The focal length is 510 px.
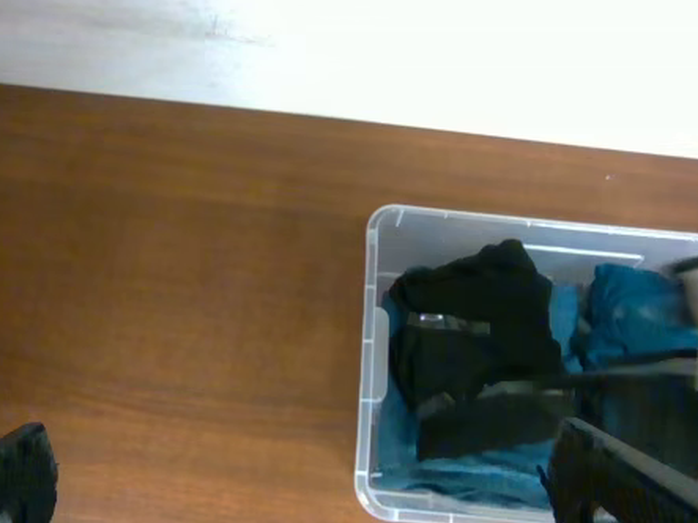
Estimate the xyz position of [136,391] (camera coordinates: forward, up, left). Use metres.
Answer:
(0.534, -0.141, 0.231)

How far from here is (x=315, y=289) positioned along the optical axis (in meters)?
0.604

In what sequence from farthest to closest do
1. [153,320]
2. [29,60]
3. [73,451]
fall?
1. [29,60]
2. [153,320]
3. [73,451]

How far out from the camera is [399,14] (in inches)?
21.74

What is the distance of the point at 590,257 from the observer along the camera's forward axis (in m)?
0.553

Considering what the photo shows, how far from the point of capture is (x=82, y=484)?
1.616ft

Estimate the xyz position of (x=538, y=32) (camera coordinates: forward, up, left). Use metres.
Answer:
(0.561, 0.243, -0.200)

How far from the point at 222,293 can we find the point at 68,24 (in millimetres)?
372

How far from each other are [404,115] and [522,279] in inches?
12.13

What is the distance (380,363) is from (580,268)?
0.253m

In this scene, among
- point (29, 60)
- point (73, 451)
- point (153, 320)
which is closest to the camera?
point (73, 451)

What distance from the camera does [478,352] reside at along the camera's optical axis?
462 mm

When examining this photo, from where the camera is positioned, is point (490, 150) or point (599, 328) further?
point (490, 150)

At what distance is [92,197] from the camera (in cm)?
62.4

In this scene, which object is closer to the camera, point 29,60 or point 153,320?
point 153,320

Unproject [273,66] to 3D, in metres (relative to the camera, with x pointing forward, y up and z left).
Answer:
(0.632, 0.241, 0.095)

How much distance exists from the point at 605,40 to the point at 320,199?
357mm

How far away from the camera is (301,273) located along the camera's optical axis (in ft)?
2.000

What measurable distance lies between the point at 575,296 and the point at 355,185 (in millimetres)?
290

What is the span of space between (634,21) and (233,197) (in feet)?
1.558

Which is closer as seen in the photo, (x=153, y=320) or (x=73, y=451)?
(x=73, y=451)

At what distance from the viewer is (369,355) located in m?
0.446

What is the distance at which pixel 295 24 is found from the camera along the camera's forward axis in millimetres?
571
